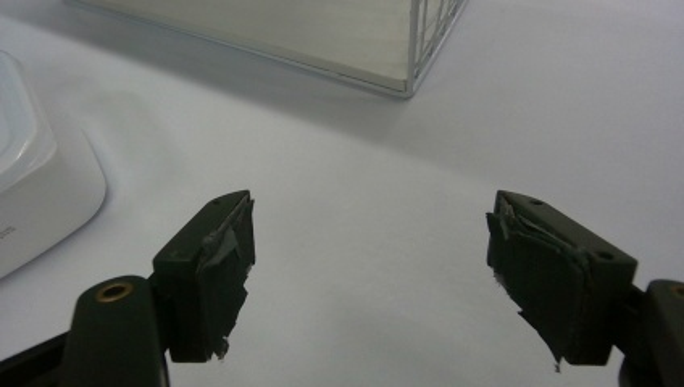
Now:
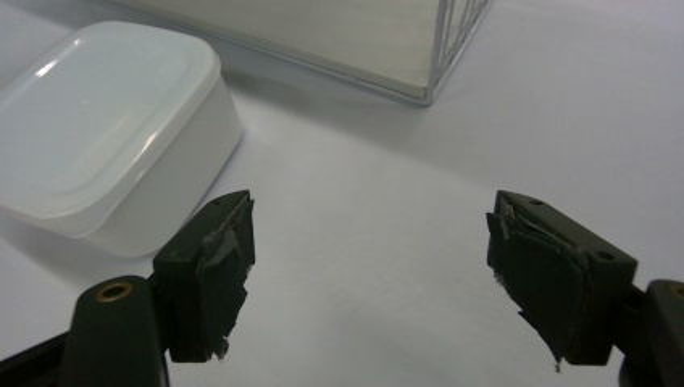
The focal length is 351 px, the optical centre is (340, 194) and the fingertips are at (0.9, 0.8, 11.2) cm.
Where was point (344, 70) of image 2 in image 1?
[325, 65]
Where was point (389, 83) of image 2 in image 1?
[369, 76]
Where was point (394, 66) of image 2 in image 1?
[374, 60]
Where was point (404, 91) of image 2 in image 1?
[384, 84]
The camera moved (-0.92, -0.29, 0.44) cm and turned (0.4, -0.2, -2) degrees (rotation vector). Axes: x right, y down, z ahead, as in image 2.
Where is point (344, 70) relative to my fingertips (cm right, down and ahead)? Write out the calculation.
Same point in image 1: (325, 65)
Lens distortion: small
With the camera's turn undone = (325, 65) rotated by (-0.4, 0.2, 2) degrees = (331, 67)
Shift in x = 331 − 344 = -13 px
Pixels from centre = 331 − 340 = -9 px
Depth = (focal length × move right − pixels from centre × move ahead) ÷ shift = (351 × (-0.92) − (-9) × 0.44) ÷ (-13) = (-322.92 − (-3.96)) ÷ (-13) = -318.96 ÷ (-13) = 24.5 cm
Right of the camera = (x − centre x) × depth ÷ focal length = (344 − 340) × 24.5 ÷ 351 = 0.3 cm
Down from the camera = (y − centre y) × depth ÷ focal length = (70 − 194) × 24.5 ÷ 351 = -8.7 cm
Offset = (right, down, depth) − fingertips = (0.3, -8.7, 24.5) − (0.9, 0.8, 11.2) = (-0.6, -9.5, 13.3) cm
Is that point where the fingertips would close? no
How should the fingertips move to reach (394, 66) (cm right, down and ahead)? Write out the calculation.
Same point in image 1: (374, 60)
Lens distortion: small
With the camera's turn undone = (374, 60) rotated by (-0.4, 0.2, 2) degrees = (380, 64)
Shift in x = 380 − 394 = -14 px
Pixels from centre = 380 − 340 = 40 px
Depth = (focal length × move right − pixels from centre × move ahead) ÷ shift = (351 × (-0.92) − 40 × 0.44) ÷ (-14) = (-322.92 − 17.6) ÷ (-14) = -340.52 ÷ (-14) = 24.3 cm
Right of the camera = (x − centre x) × depth ÷ focal length = (394 − 340) × 24.3 ÷ 351 = 3.7 cm
Down from the camera = (y − centre y) × depth ÷ focal length = (66 − 194) × 24.3 ÷ 351 = -8.9 cm
Offset = (right, down, depth) − fingertips = (3.7, -8.9, 24.3) − (0.9, 0.8, 11.2) = (2.8, -9.7, 13.1) cm
Is that point where the fingertips would close? no
